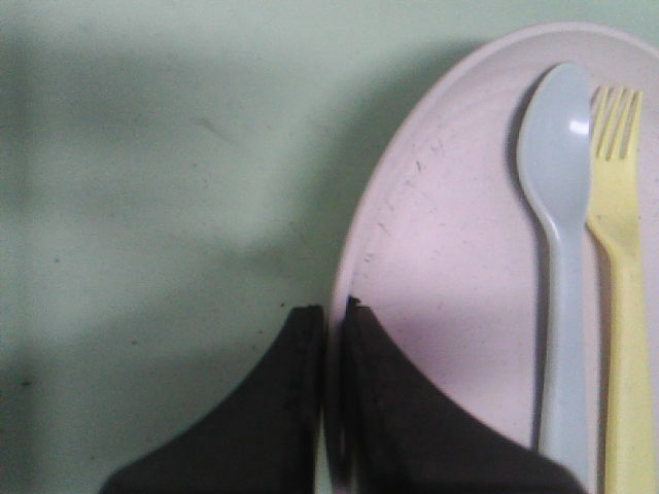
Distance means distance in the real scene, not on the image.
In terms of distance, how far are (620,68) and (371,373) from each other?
150mm

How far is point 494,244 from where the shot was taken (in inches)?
6.65

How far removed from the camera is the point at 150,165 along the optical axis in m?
0.138

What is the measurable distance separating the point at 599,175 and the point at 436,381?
0.098 m

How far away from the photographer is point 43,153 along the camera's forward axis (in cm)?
12.7

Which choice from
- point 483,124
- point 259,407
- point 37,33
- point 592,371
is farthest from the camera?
point 592,371

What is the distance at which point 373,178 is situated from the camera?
0.131 meters

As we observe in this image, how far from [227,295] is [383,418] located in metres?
0.079

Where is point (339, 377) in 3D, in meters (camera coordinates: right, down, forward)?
(0.002, 0.034, 0.113)

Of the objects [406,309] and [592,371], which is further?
[592,371]

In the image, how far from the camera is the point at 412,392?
0.081m

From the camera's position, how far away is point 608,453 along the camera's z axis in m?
0.182

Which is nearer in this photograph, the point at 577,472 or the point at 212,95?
the point at 212,95

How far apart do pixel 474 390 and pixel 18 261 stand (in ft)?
0.440

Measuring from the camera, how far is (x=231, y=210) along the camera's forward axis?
14.7 centimetres

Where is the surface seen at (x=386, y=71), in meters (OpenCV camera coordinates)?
(0.019, -0.053, 0.175)

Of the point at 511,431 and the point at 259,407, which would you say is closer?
the point at 259,407

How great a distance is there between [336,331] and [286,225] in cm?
4.6

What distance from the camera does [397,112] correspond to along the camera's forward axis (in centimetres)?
17.4

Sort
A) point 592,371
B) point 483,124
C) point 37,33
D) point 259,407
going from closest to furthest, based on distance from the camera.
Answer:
point 259,407 < point 37,33 < point 483,124 < point 592,371

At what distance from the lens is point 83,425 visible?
123 mm

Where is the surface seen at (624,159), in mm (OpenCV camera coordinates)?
(108, -24, 186)

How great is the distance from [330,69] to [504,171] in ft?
0.222
